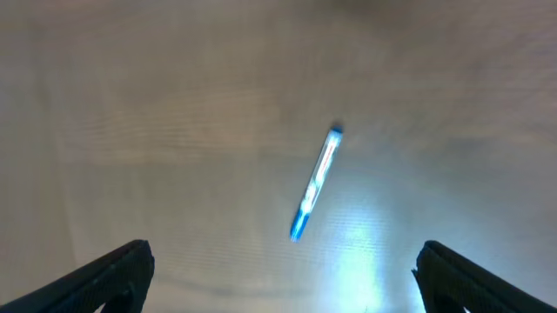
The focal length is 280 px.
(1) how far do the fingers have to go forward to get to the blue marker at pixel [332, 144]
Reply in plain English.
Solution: The axial distance from the jaws to the blue marker at pixel [332, 144] is 222mm.
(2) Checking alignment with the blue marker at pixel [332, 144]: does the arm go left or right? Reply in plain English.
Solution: With respect to the fingers, the blue marker at pixel [332, 144] is located on the right.
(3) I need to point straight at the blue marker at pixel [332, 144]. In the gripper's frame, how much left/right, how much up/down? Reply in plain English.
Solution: The in-plane displacement from the gripper axis to the blue marker at pixel [332, 144] amounts to 57mm to the right and 56mm down.
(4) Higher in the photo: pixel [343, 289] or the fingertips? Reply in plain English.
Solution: The fingertips are higher in the photo.
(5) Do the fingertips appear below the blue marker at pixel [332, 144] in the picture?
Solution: Yes.
